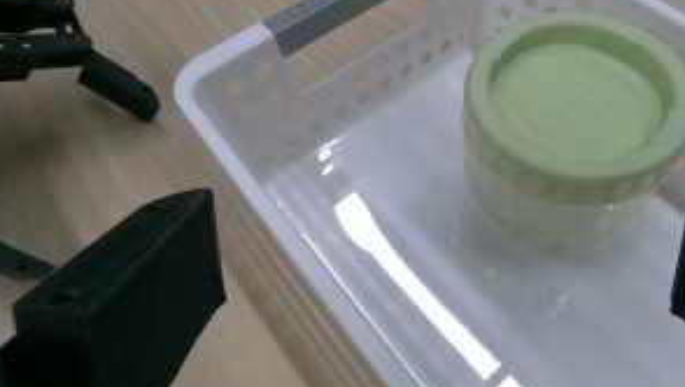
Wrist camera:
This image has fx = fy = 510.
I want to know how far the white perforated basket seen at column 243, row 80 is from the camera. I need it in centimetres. 21.1 centimetres
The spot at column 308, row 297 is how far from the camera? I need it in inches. 8.9 inches
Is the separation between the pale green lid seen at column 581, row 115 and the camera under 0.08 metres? no
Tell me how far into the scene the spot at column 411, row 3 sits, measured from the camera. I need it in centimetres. 31.3 centimetres
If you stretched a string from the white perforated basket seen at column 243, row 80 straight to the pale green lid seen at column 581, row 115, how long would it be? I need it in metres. 0.133 metres
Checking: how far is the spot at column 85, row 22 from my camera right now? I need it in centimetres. 34.7 centimetres
